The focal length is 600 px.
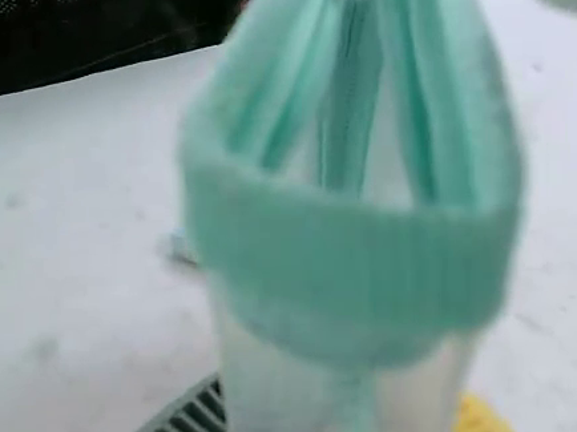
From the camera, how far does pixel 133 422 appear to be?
25.8 centimetres

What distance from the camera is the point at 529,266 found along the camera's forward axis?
13.05 inches

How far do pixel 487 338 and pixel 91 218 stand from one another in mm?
229

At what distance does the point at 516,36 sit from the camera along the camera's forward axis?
1.774 feet

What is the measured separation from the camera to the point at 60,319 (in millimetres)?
299

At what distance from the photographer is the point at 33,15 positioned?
55.6 cm

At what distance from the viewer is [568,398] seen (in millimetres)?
271

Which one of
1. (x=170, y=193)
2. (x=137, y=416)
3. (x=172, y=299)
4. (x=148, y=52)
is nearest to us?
(x=137, y=416)

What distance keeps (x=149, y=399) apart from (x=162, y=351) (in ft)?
0.084

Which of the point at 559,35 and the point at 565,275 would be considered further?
the point at 559,35

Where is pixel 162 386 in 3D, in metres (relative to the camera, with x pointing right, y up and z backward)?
(-0.057, -0.077, -0.272)

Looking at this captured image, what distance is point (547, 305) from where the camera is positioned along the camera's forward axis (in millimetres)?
311

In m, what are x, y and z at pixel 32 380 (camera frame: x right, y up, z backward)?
(-0.115, -0.074, -0.272)

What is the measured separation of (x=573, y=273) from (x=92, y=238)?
0.269m

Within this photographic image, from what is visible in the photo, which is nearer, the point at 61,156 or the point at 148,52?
the point at 61,156

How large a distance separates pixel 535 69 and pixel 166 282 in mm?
358

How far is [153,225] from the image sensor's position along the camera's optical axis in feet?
1.147
